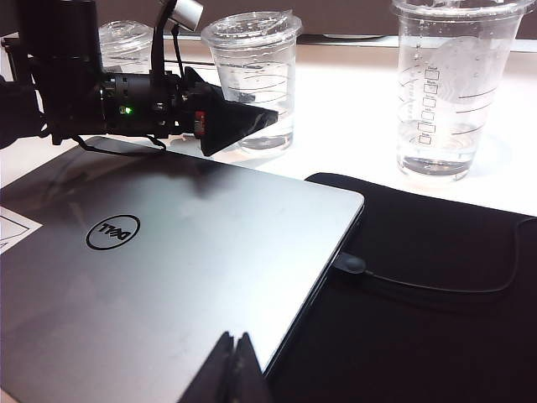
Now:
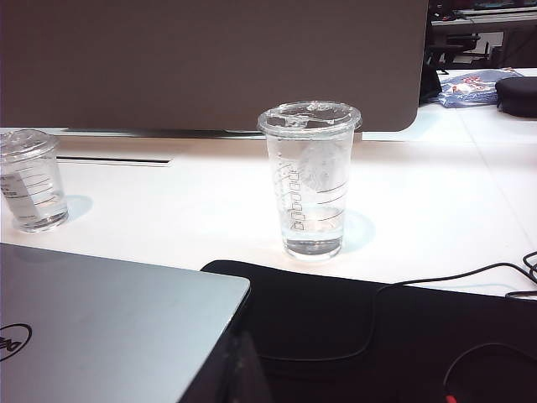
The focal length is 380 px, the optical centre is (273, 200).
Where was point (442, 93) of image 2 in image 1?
out of view
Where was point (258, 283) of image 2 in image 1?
[371, 201]
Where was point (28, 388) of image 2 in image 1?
[139, 277]
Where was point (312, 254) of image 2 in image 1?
[433, 176]
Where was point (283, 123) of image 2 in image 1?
[429, 3]
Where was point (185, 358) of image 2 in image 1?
[296, 268]
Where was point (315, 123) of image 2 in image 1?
[475, 2]
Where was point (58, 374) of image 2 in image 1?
[168, 267]
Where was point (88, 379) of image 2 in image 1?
[197, 276]
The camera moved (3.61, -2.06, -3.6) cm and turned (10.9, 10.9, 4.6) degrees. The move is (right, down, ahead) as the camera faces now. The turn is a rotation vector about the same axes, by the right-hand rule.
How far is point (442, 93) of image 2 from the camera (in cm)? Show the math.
Match in image 1: out of view, so can't triangulate
Estimated depth ≈ 95.8 cm
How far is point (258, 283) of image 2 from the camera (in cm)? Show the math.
Match in image 1: (371, 201)
Lens distortion: small
Corrected for the turn = (371, 201) rotated by (-10.9, -10.9, -4.6) degrees = (300, 268)
Parallax in x = 300 - 258 = 42 px
Pixels from centre = 300 - 273 = 27 px
Depth = (focal length * move right - pixels from centre * move ahead) / parallax = (380 * 3.61 - 27 * (-3.6)) / 42 = (1371.8 - (-97.2)) / 42 = 1469 / 42 = 35.0 cm
